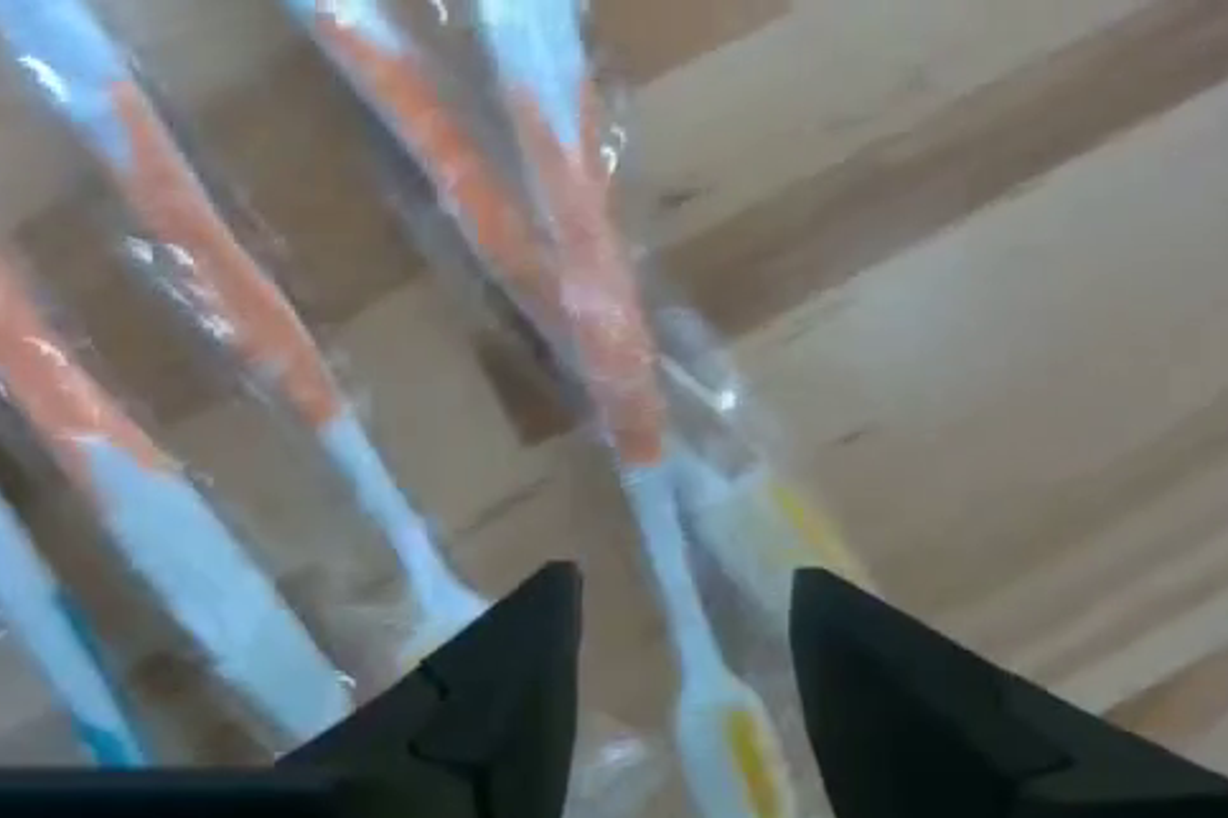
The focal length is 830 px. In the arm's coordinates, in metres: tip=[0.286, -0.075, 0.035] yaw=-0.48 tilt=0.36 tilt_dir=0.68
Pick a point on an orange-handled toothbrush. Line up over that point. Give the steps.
Orange-handled toothbrush: pixel (598, 303)
Where the gripper would land: (643, 577)
Offset right in the image ≈ -0.007 m
Offset up in the image ≈ 0.045 m
Image right, in the arm's axes = (cos(yaw), sin(yaw)) = (cos(-0.48), sin(-0.48)) = (0.887, -0.462)
Image up, in the arm's axes = (-sin(yaw), cos(yaw)) = (0.462, 0.887)
Move = offset right × image right + offset up × image up = -0.007 × (0.887, -0.462) + 0.045 × (0.462, 0.887) = (0.015, 0.043) m
Target = tip + move = (0.286, -0.075) + (0.015, 0.043) = (0.301, -0.032) m
Distance to move = √(0.015² + 0.043²) = 0.046 m
Lined up before moving (within 0.02 m)? 0.046 ≥ 0.02, so no
